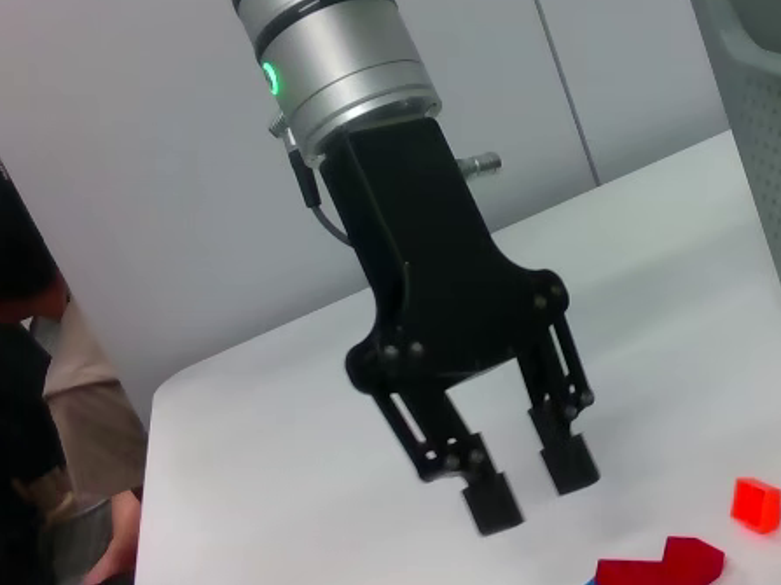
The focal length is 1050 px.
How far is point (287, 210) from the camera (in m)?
0.794
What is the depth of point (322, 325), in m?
0.762
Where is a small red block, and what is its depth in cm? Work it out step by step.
Position in the image: (757, 503)
Endpoints: (753, 530), (762, 482)
Apparent size = sqrt((762 - 753)^2 + (530 - 482)^2) = 49 px
True size ≈ 1.9 cm
Distance = focal length * true size / apparent size = 1050 * 1.9 / 49 = 40.7 cm
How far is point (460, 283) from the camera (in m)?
0.381
